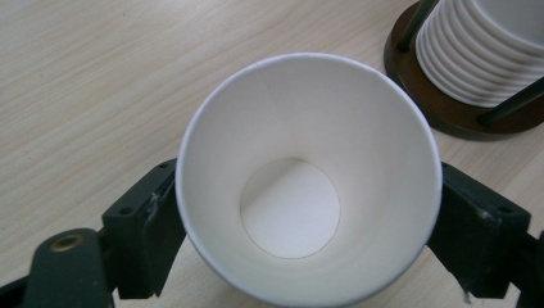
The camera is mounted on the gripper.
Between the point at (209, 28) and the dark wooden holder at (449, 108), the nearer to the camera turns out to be the dark wooden holder at (449, 108).
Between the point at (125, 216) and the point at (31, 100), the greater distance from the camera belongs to the point at (31, 100).
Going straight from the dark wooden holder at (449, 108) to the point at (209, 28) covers 0.163 m.
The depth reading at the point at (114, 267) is 0.066 m.
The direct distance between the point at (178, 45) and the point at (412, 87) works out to 0.154 m.
